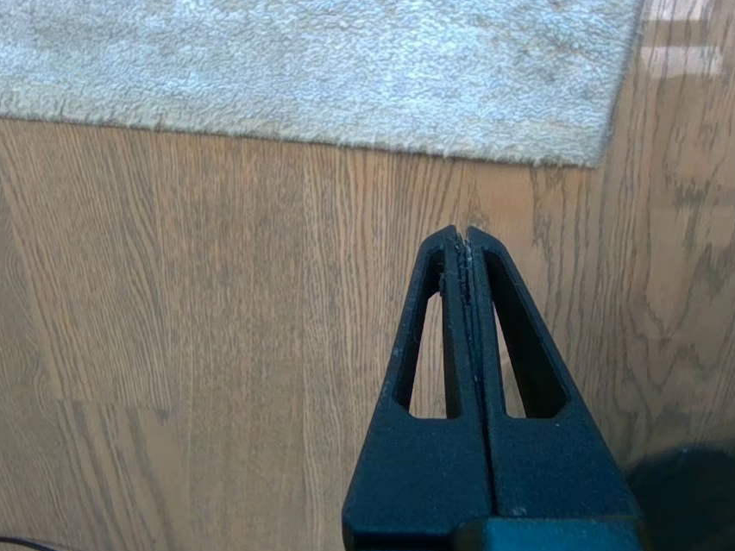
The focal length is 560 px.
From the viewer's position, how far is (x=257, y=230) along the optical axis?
486mm

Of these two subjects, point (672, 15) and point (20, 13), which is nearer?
point (672, 15)

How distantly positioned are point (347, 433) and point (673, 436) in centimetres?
32.4

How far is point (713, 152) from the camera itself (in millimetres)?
414

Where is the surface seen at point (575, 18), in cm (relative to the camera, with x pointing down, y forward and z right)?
(-17.9, 37.6, 14.5)

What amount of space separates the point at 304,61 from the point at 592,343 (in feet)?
1.125

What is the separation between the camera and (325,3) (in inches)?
15.68

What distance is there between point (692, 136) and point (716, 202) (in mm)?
60

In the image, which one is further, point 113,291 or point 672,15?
point 113,291

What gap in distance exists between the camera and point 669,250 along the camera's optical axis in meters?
0.451

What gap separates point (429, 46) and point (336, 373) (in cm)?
30.3

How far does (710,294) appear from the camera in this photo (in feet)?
1.514

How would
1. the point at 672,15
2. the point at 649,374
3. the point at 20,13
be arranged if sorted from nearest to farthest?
the point at 672,15 < the point at 20,13 < the point at 649,374

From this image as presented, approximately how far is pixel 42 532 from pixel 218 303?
42.0 centimetres

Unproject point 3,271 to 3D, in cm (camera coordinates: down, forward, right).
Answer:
(-0.4, 54.4, -33.5)

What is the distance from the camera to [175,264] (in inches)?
20.06

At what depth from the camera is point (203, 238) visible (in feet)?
1.625

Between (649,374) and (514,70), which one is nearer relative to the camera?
(514,70)

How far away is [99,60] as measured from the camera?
1.430 ft

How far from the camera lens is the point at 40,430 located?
626 mm

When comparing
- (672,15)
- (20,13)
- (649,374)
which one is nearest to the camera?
(672,15)

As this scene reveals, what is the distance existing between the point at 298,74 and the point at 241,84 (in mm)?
44

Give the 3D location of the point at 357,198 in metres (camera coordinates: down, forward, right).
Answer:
(-0.063, 0.465, -0.007)
